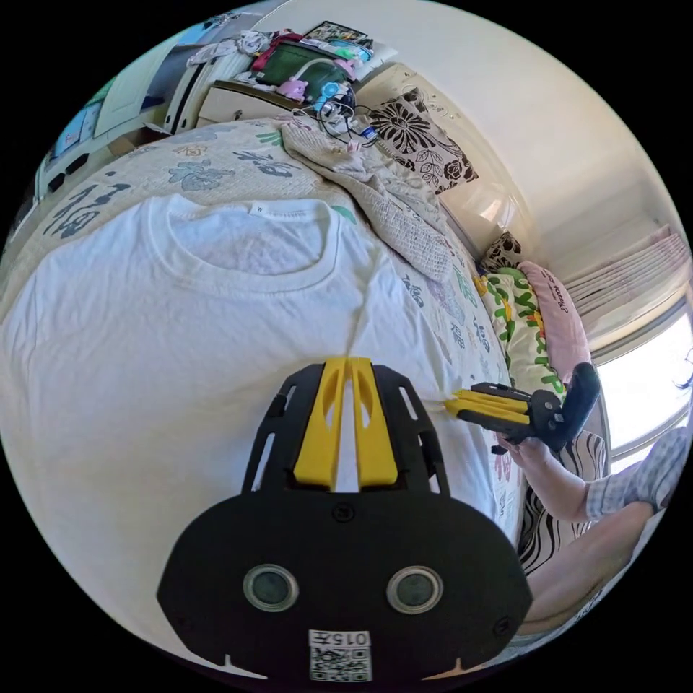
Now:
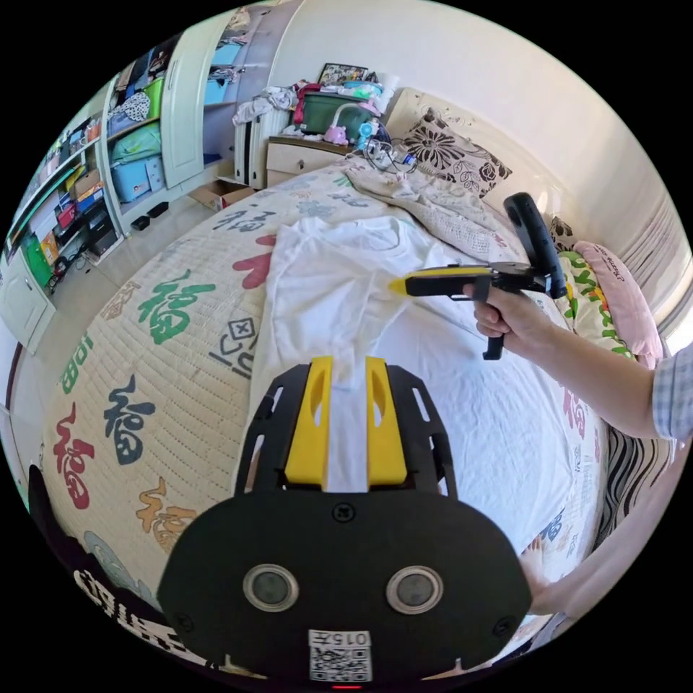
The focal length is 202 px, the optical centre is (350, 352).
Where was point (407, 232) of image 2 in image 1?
[342, 232]
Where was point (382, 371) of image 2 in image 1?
moved
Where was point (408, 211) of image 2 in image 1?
[351, 194]
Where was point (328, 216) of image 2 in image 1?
[209, 189]
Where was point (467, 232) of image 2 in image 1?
[425, 240]
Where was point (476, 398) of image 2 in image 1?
hidden
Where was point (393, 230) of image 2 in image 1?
[317, 226]
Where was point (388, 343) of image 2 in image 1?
hidden
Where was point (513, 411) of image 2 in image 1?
hidden
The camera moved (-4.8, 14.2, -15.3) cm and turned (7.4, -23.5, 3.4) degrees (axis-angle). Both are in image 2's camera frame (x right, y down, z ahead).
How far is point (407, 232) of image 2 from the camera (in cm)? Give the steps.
In image 1: (342, 232)
Lens distortion: too large to triangulate
Estimated depth ≈ 40.6 cm
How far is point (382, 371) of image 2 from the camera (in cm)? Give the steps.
In image 1: it moved, so can't triangulate
Estimated depth ≈ 10.8 cm
